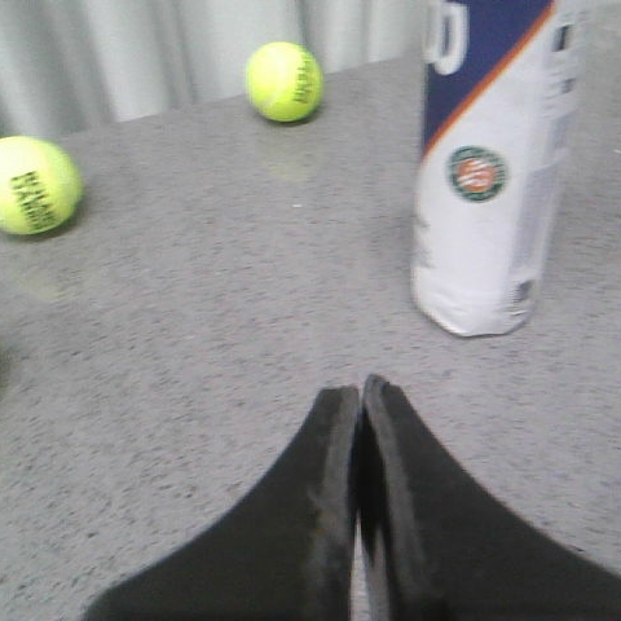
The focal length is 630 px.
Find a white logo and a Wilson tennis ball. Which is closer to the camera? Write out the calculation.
White logo: at (445, 32), depth ≈ 26.5 cm
Wilson tennis ball: at (23, 184), depth ≈ 41.8 cm
Comparison: 26.5 < 41.8
Closer: white logo
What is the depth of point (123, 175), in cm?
51.7
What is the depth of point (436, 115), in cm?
29.3
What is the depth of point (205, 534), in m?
0.069
